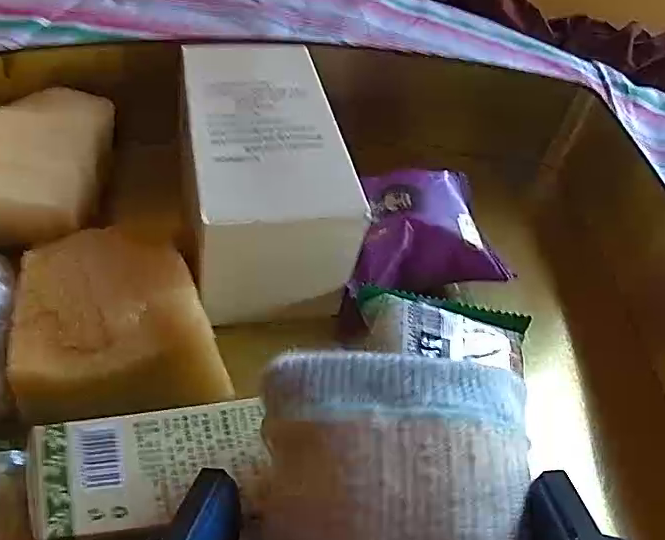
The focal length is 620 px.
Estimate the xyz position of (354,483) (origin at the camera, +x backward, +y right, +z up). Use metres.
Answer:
(-0.087, 0.003, -0.032)

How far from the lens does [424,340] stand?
18.2 cm

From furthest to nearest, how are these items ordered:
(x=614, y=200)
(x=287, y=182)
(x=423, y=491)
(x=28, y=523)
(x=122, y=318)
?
(x=614, y=200) > (x=287, y=182) > (x=122, y=318) > (x=28, y=523) > (x=423, y=491)

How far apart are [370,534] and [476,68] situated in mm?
216

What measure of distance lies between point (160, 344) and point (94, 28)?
0.254m

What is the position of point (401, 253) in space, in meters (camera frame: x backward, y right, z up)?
(-0.208, 0.023, 0.006)

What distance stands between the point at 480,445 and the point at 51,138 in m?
0.183

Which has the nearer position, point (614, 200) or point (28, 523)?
point (28, 523)

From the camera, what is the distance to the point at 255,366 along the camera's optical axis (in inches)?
7.62

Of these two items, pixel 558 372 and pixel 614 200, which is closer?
pixel 558 372

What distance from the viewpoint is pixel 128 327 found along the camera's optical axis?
0.154 meters

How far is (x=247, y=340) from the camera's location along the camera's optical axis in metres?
0.199

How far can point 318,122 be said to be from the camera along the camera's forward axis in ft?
0.658

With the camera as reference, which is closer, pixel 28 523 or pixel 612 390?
pixel 28 523

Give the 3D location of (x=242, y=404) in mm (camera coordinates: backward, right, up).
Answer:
(-146, -22, -32)

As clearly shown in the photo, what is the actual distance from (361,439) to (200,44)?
0.182 meters

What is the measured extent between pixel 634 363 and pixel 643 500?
59 millimetres

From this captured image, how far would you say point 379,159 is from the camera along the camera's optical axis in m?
0.273

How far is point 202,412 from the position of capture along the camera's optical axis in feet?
0.469

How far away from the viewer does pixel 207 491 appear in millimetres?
93

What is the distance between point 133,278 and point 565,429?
150mm

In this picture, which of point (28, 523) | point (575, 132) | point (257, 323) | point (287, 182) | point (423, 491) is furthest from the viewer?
point (575, 132)

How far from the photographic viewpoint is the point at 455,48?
1.219 ft
